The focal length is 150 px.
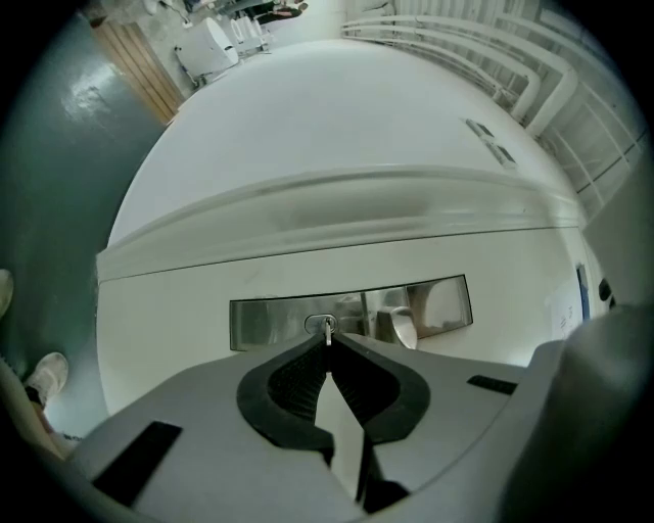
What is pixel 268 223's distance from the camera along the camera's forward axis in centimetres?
20.8

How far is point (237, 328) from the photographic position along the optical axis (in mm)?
180

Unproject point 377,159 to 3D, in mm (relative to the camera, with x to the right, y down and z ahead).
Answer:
(86, -170, 228)

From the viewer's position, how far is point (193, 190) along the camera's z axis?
25.5 cm

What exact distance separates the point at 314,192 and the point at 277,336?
0.636 ft

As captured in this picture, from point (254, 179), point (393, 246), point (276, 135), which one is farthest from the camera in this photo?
point (276, 135)

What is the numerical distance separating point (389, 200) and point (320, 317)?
0.18 meters

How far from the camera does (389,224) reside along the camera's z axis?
200mm

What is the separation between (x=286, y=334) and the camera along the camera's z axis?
172 mm

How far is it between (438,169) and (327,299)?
0.26 meters

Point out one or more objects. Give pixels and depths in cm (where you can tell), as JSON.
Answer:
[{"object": "steel lock plate", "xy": [271, 323], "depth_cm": 17.8}, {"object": "small silver key", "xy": [327, 329]}]

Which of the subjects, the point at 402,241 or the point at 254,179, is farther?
the point at 254,179

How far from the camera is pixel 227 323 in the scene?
0.18 metres

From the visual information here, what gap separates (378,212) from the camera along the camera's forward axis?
201 millimetres

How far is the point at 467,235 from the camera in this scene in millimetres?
193

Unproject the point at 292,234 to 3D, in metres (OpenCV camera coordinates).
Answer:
(-0.046, -0.035, 0.207)

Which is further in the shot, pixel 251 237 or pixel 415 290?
pixel 251 237

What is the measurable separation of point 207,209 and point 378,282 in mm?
284
